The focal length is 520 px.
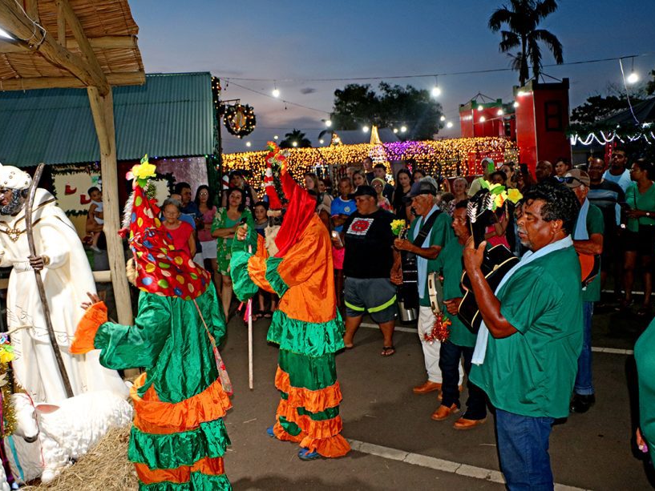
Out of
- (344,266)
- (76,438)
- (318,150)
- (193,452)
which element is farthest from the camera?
(318,150)

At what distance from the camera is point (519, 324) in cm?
257

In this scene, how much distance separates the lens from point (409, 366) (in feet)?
20.2

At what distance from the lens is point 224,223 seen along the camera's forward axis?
7733 millimetres

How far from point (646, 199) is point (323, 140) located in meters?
41.0

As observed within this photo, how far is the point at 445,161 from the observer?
27195 millimetres

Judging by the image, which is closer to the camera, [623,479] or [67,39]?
[623,479]

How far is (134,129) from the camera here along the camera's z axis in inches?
570

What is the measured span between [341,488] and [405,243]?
243cm

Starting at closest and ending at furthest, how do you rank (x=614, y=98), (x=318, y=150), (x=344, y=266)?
(x=344, y=266) → (x=318, y=150) → (x=614, y=98)

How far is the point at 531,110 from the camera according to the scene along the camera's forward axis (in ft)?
81.6

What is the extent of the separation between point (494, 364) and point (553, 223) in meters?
0.80

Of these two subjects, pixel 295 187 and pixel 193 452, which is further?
pixel 295 187

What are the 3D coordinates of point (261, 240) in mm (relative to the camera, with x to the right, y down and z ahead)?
(-546, -40, 4367)

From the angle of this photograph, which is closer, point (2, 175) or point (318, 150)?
point (2, 175)

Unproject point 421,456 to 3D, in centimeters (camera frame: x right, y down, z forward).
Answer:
(77, 173, 424)

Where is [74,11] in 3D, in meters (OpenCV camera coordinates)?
(-2.04, -1.88, 4.25)

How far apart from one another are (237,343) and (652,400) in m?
6.01

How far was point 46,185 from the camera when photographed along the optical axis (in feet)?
48.1

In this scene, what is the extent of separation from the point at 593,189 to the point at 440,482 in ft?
17.0

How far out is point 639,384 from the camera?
214 cm

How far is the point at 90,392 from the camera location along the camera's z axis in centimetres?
453

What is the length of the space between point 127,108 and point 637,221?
1319cm
